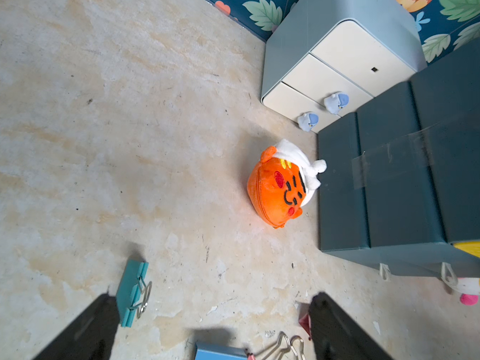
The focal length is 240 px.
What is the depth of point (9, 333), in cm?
18.9
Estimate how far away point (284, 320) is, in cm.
29.7
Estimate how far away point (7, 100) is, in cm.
23.9
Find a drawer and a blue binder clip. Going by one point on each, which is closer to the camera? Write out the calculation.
Drawer: at (348, 48), depth ~ 29.4 cm
Blue binder clip: at (133, 288), depth ~ 22.0 cm
Comparison: 22.0 < 29.4
Answer: blue binder clip
